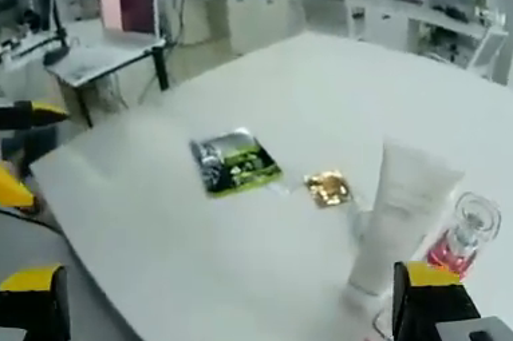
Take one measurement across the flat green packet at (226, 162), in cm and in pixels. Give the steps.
Real size ≈ 11.3 cm
Edges: (200, 170), (266, 152)
Apparent size = √((266 − 200)² + (170 − 152)²) = 68 px
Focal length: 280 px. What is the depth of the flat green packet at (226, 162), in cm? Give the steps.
Depth = focal length × real size / apparent size = 280 × 11.3 / 68 = 46.5 cm
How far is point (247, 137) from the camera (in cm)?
51.9
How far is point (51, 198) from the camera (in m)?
0.42
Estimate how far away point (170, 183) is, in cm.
43.6
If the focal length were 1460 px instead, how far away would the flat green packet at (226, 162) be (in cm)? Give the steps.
Depth = focal length × real size / apparent size = 1460 × 11.3 / 68 = 242.6 cm
